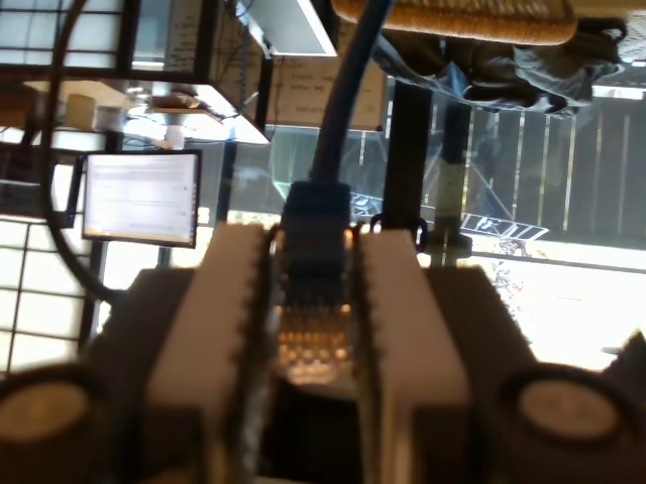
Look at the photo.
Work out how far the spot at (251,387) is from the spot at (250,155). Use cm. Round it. 304 centimetres
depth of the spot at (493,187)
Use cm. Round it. 322 centimetres
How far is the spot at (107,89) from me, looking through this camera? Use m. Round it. 1.86 metres
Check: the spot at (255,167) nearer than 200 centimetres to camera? no
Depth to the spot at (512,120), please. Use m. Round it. 3.20 metres
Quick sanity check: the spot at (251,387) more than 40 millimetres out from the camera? yes
